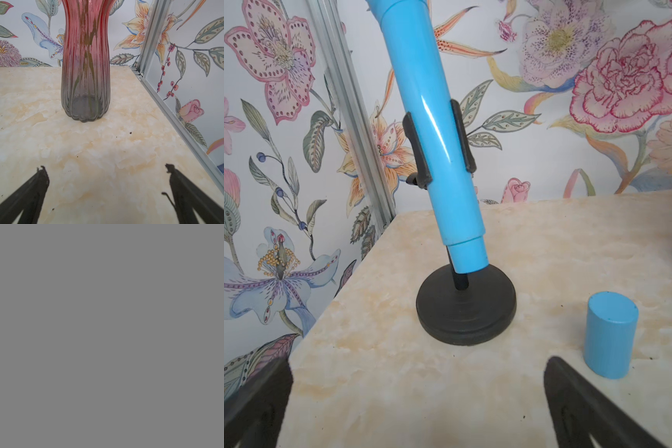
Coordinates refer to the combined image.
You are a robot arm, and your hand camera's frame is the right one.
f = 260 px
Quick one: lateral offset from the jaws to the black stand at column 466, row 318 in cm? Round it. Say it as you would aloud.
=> Right five centimetres.
